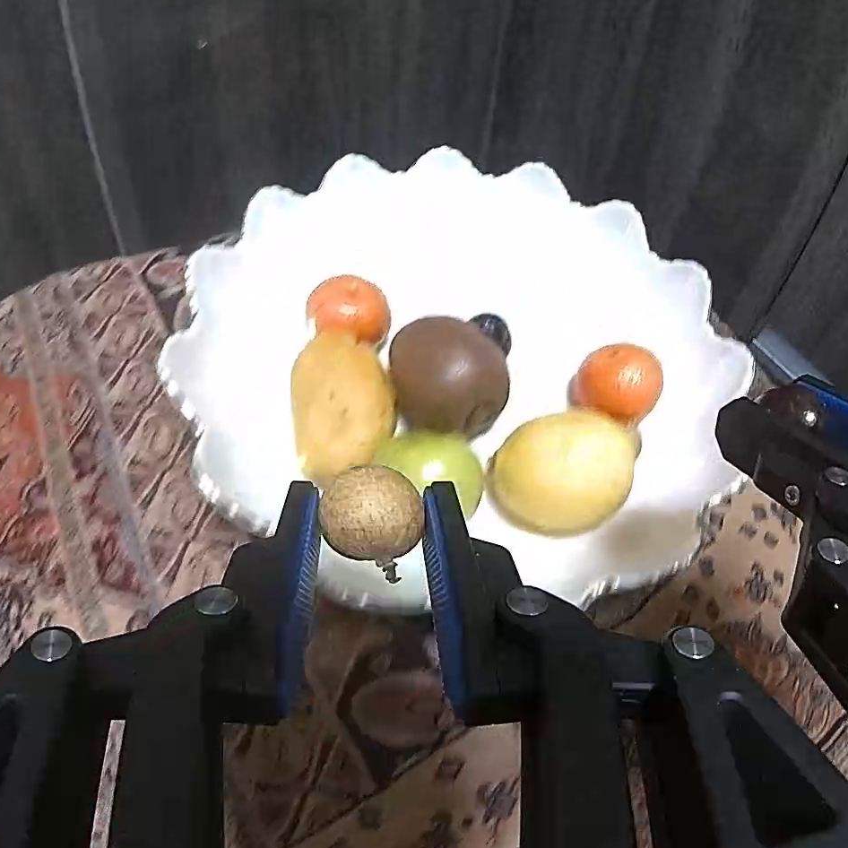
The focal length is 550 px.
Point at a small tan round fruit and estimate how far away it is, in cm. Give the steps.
Location: (368, 511)
Edges: (318, 514), (423, 514)
Span in the image = 423 - 318 = 105 px
Actual span ≈ 2.2 cm
Depth = focal length · actual span / span in the image = 550 · 2.2 / 105 = 11.5 cm
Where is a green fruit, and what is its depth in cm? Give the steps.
Location: (423, 459)
Edges: (394, 437), (482, 486)
Span in the image = √((482 - 394)² + (486 - 437)²) = 101 px
Actual span ≈ 4.1 cm
Depth = focal length · actual span / span in the image = 550 · 4.1 / 101 = 22.3 cm
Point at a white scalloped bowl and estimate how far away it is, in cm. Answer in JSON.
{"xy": [454, 240], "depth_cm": 34.4}
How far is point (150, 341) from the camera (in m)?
0.31
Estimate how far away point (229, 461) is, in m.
0.21
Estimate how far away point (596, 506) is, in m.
0.21
